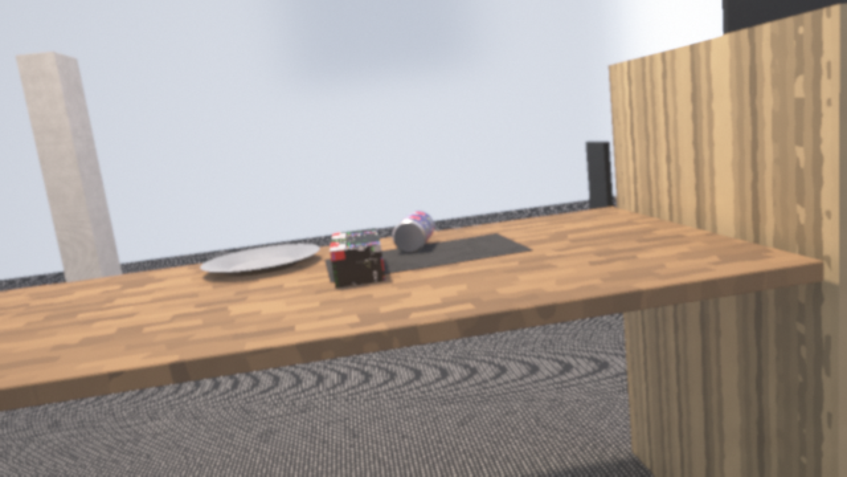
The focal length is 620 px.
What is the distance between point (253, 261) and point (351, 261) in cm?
38.8 cm
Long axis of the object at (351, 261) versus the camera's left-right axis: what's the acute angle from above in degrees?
83°
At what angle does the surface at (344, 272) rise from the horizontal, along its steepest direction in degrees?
90°
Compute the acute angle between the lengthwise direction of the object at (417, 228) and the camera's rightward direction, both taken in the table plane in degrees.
80°
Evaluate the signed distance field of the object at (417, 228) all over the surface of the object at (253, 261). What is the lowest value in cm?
15.5 cm
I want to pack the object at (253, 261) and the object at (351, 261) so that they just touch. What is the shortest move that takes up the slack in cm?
6.0 cm
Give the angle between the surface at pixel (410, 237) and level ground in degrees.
90°
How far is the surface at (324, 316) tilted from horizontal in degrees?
0°
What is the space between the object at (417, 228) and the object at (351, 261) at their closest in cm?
3.6 cm
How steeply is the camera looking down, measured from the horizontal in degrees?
10°
